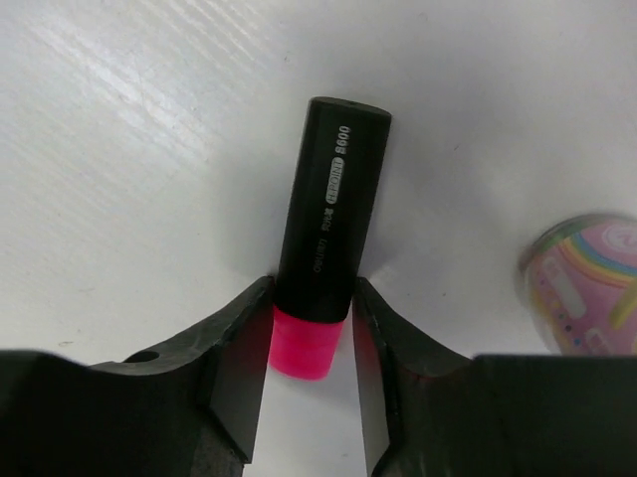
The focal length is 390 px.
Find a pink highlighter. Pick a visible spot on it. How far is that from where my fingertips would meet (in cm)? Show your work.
Where the fingertips would meet: at (311, 285), depth ≈ 14.9 cm
Pink highlighter: at (339, 166), depth ≈ 11.5 cm
Ahead = object depth - fingertip depth = 11.5 - 14.9 = -3.4 cm
Right of the fingertips ≈ 1.0 cm
Down from the fingertips ≈ -3.9 cm
Total distance = √(ahead² + right² + down²) = √((-3.4)² + 1.0² + (-3.9)²) = 5.3 cm
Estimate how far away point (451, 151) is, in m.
0.121
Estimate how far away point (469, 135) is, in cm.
11.8
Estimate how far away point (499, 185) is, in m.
0.126
